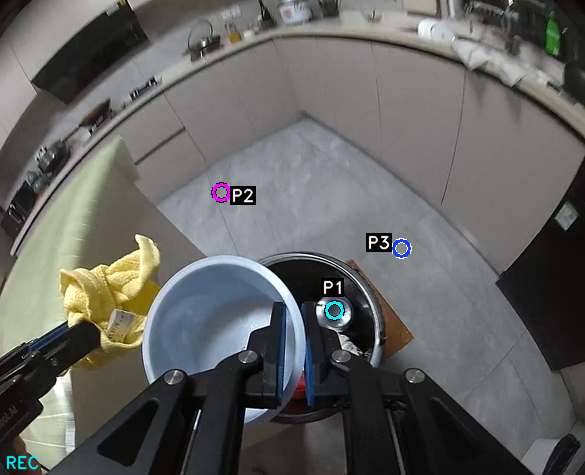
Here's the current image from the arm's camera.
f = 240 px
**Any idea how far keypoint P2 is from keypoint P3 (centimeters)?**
119.8

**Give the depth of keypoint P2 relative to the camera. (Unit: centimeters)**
160.1

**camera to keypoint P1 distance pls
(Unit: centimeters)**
34.3

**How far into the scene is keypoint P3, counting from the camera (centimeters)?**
104.3

